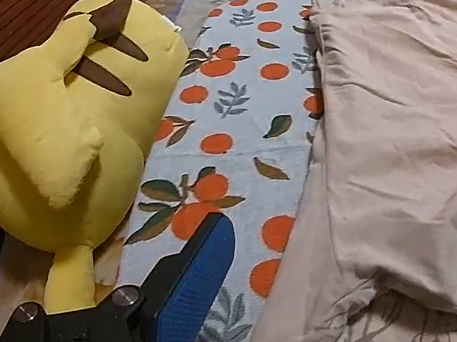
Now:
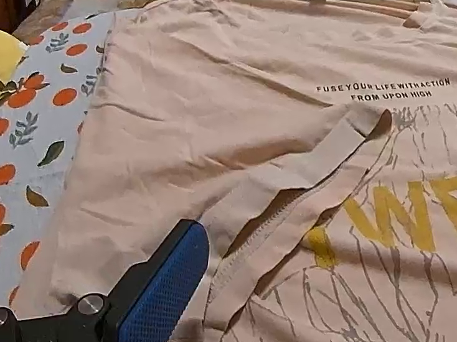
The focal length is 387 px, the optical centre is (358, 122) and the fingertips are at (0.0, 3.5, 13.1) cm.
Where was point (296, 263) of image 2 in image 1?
out of view
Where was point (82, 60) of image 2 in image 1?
[281, 38]
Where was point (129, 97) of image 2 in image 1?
[368, 78]
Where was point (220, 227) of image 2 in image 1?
out of view
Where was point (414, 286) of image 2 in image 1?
out of view
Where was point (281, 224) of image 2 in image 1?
out of view
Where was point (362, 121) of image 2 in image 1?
out of view
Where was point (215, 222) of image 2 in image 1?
out of view
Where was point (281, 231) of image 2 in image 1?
out of view
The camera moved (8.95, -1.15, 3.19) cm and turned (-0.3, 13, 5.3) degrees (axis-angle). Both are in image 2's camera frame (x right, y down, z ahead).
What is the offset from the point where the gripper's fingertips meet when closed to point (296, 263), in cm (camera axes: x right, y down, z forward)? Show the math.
In image 1: out of view, so can't triangulate
Estimated depth ≈ 15.8 cm
Right of the camera ≈ -2.7 cm
Down from the camera ≈ 6.2 cm
From the fingertips = (right, down, depth) - fingertips = (-2.7, 6.2, 15.8) - (0.0, 3.5, 13.1) = (-2.7, 2.7, 2.7) cm
Between the fingers? no
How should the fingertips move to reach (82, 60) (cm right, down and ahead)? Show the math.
In image 1: (281, 38)
Lens distortion: too large to triangulate
Estimated depth ≈ 25.3 cm
Right of the camera ≈ -22.5 cm
Down from the camera ≈ -5.0 cm
From the fingertips = (right, down, depth) - fingertips = (-22.5, -5.0, 25.3) - (0.0, 3.5, 13.1) = (-22.5, -8.5, 12.2) cm
Between the fingers? no
